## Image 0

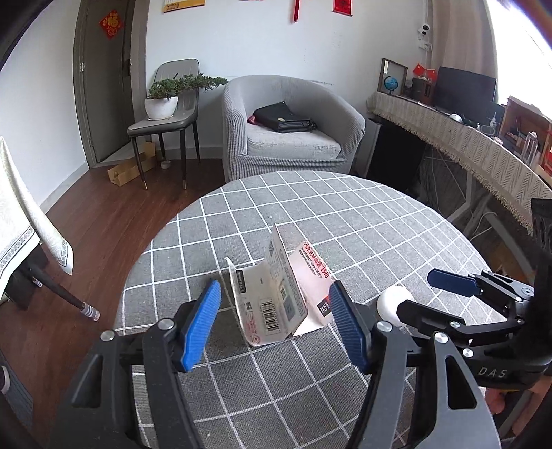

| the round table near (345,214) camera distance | 26.8 centimeters. |
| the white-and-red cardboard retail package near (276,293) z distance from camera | 16.1 centimeters. |
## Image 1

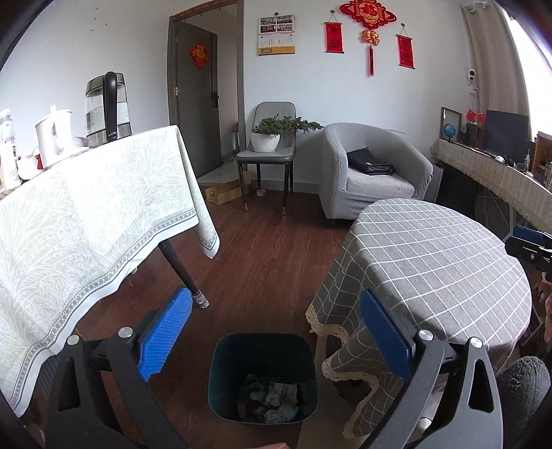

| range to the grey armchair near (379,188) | 112.7 centimeters. |
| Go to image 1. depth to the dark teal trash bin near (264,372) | 56.2 centimeters. |
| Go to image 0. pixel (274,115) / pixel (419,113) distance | 83.5 centimeters. |
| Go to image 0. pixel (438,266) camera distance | 20.5 centimeters. |
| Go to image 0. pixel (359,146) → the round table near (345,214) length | 148.3 centimeters. |
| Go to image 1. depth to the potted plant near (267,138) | 141.5 centimeters. |
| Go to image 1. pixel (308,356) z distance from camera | 42.5 centimeters. |
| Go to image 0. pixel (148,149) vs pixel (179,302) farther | Pixel (148,149). |
